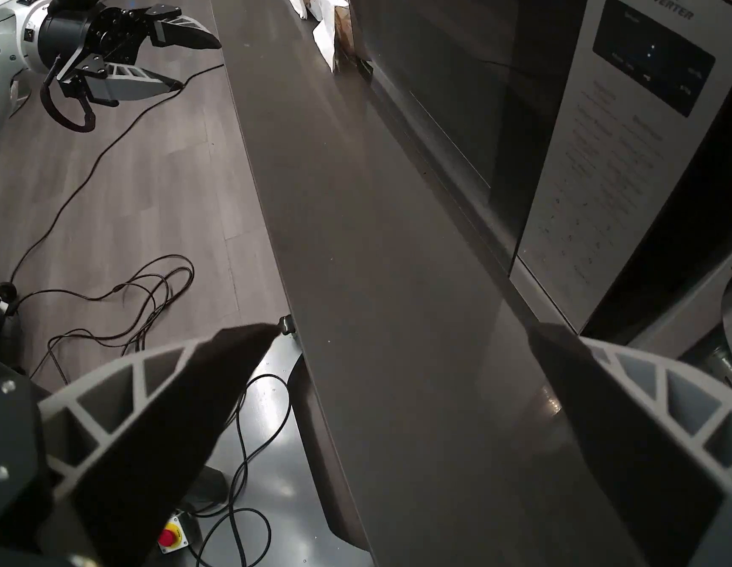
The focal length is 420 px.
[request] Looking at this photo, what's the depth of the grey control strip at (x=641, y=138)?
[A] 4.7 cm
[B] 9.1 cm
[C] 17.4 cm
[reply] C
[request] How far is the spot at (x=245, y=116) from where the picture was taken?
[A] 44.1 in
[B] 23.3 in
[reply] B
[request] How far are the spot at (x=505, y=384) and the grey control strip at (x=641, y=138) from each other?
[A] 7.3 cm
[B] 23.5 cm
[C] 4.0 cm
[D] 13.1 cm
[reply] B
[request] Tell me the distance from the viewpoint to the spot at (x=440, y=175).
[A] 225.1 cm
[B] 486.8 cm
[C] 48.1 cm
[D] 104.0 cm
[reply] C
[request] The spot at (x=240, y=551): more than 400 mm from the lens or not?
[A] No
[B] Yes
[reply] B
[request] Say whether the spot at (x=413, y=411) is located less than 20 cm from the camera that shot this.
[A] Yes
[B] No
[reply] B
